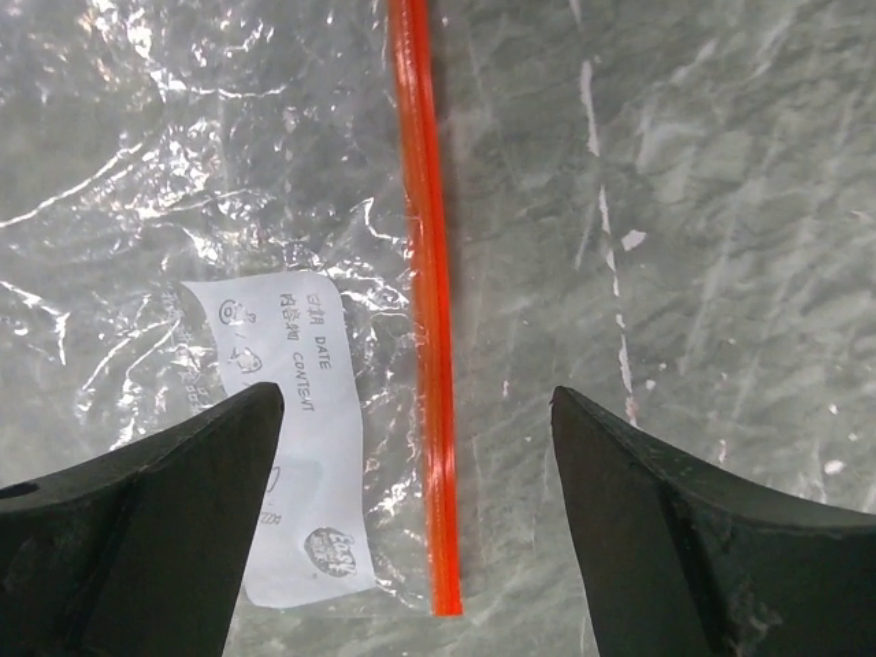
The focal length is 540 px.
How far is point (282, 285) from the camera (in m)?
0.198
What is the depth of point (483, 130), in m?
0.183
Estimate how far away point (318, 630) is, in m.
0.251
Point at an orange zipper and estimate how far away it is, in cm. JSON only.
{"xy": [408, 19], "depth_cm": 17.1}
